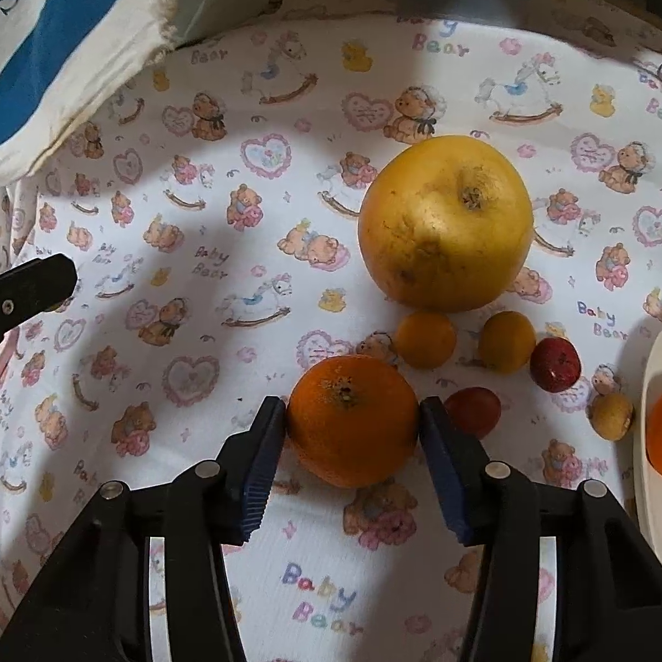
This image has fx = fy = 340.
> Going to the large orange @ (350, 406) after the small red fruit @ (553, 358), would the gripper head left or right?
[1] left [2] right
[1]
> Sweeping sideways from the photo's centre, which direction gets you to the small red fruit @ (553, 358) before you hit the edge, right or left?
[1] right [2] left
[1]
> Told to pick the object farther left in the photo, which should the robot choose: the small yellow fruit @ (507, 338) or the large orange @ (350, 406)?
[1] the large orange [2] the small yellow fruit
[1]
